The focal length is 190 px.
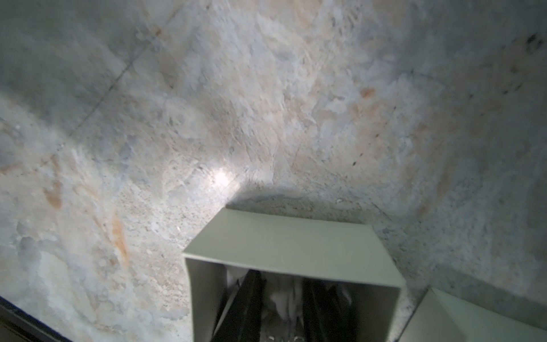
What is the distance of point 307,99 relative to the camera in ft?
0.266

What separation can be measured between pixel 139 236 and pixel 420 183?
14.4 centimetres

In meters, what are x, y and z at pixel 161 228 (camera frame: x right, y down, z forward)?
(-0.063, 0.030, 0.104)

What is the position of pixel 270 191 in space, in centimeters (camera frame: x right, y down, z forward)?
(-0.4, 1.0, 9.2)

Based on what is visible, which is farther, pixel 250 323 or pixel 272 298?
pixel 272 298

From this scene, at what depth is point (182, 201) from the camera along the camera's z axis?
0.098 meters

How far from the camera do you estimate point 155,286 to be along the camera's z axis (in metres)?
0.113

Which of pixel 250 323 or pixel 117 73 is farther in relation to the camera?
pixel 117 73

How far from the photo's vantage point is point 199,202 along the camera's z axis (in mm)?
97

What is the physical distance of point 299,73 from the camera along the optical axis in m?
0.079

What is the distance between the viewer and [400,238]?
9.0cm

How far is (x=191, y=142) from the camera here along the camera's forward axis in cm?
9.1

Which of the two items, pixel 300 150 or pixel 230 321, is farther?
pixel 300 150

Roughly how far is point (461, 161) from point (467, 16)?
2.00 inches

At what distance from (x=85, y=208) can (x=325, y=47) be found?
0.475ft

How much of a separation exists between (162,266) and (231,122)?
87mm

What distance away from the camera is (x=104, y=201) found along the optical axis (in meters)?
0.104

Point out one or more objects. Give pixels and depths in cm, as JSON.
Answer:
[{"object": "tabletop", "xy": [220, 177], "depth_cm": 9.3}]
